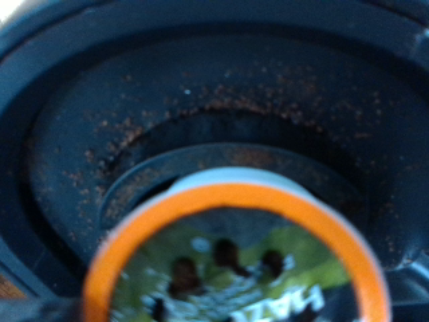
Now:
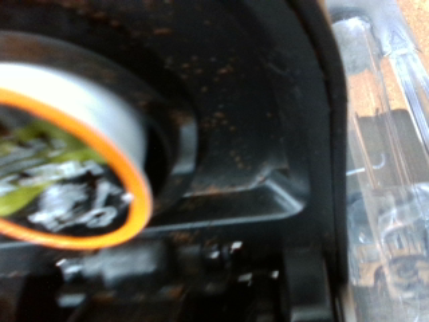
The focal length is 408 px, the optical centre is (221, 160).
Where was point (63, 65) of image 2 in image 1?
[282, 170]
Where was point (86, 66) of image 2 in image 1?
[302, 170]
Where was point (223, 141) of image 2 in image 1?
[382, 227]
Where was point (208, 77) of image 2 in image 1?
[391, 172]
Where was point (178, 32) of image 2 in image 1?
[378, 137]
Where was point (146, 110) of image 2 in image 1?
[340, 206]
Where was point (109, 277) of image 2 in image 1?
out of view
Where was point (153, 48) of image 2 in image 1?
[348, 150]
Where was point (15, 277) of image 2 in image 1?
out of view
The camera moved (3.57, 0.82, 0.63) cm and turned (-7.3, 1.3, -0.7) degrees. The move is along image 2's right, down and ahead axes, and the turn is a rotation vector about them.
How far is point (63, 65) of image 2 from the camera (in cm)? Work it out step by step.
In image 1: (282, 170)
Lens distortion: small
Corrected for the turn = (282, 170) rotated by (7.3, -1.3, 0.7) degrees = (273, 119)
Shift in x = 273 − 63 = 210 px
Pixels from centre = 273 − 221 = 52 px
Depth = (focal length × move right − pixels from centre × move ahead) ÷ shift = (408 × 3.57 − 52 × 0.63) ÷ 210 = (1456.56 − 32.76) ÷ 210 = 1423.8 ÷ 210 = 6.8 cm
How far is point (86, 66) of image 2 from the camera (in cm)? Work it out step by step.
In image 1: (302, 170)
Lens distortion: small
Corrected for the turn = (302, 170) rotated by (7.3, -1.3, 0.7) degrees = (293, 119)
Shift in x = 293 − 86 = 207 px
Pixels from centre = 293 − 221 = 72 px
Depth = (focal length × move right − pixels from centre × move ahead) ÷ shift = (408 × 3.57 − 72 × 0.63) ÷ 207 = (1456.56 − 45.36) ÷ 207 = 1411.2 ÷ 207 = 6.8 cm
